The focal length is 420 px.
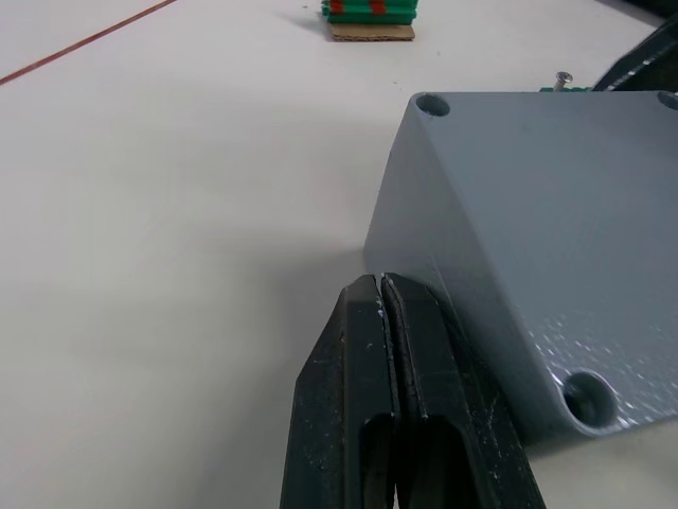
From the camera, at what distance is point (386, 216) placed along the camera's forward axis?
0.343 ft

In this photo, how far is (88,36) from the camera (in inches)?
7.10

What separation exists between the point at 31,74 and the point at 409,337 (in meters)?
0.182

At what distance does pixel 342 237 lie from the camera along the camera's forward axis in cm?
13.5

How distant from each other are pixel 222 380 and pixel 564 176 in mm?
90

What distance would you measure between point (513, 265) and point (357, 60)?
166mm

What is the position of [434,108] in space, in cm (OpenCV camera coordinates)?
(2.0, -3.1, 9.0)

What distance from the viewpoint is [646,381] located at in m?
0.061

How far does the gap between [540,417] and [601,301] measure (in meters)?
0.021

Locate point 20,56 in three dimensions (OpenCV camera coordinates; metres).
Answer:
(-0.128, -0.079, 0.166)

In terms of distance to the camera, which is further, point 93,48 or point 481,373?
point 93,48

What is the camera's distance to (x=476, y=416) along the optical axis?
6.1 cm

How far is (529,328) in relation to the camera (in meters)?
0.063

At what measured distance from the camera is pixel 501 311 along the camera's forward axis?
0.218 ft

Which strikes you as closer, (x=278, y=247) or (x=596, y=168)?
(x=596, y=168)

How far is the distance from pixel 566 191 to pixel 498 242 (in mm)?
21

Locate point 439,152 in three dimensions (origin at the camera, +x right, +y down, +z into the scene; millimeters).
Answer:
(19, -19, 80)

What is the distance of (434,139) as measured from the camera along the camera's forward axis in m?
0.082

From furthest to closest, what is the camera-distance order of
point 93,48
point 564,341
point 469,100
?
1. point 93,48
2. point 469,100
3. point 564,341

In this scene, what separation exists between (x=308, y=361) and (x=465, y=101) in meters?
0.063

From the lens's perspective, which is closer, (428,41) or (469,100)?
(469,100)

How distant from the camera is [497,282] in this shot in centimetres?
6.7

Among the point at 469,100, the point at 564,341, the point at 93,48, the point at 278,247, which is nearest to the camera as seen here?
the point at 564,341
